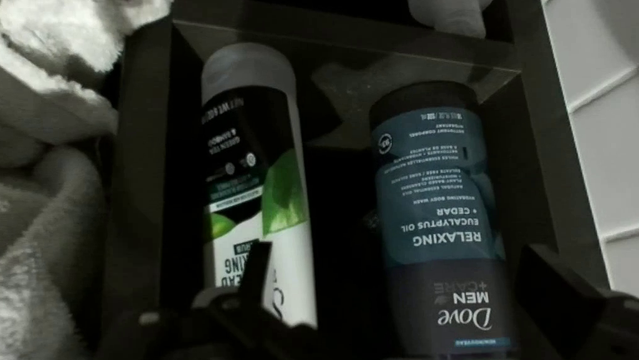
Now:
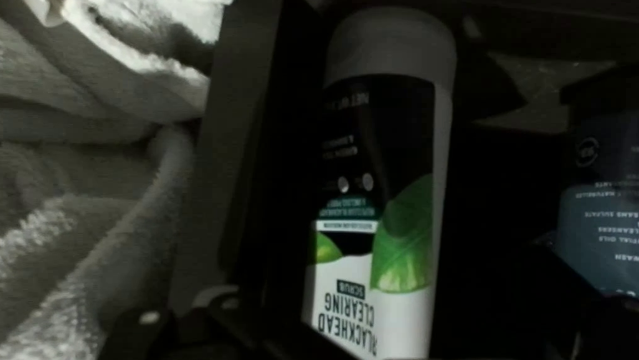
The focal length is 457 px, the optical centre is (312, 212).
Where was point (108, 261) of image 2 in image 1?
[50, 229]
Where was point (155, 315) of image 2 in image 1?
on the gripper
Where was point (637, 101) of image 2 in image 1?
[407, 106]
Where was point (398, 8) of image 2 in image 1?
[254, 44]
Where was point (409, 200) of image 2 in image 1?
[283, 168]
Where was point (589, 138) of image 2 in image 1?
[385, 133]
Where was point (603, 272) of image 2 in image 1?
[409, 213]
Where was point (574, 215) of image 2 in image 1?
[385, 185]
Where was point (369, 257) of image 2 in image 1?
[259, 215]
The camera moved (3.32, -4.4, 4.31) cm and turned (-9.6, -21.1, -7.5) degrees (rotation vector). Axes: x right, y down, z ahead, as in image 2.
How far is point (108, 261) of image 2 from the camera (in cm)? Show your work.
Match in image 1: (50, 229)
Lens distortion: small
With the camera's turn undone = (50, 229) rotated by (9.6, 21.1, 7.5) degrees = (245, 134)
Shift in x = 245 - 108 = 137 px
Pixels from centre = 245 - 312 = -67 px
Depth = (focal length × move right - pixels from centre × move ahead) / shift = (457 × 3.32 - (-67) × 4.31) / 137 = (1517.24 - (-288.77)) / 137 = 1806.01 / 137 = 13.2 cm
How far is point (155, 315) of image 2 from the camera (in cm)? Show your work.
Match in image 1: it moves with the camera, so can't triangulate
Depth by eye ≈ 10.7 cm
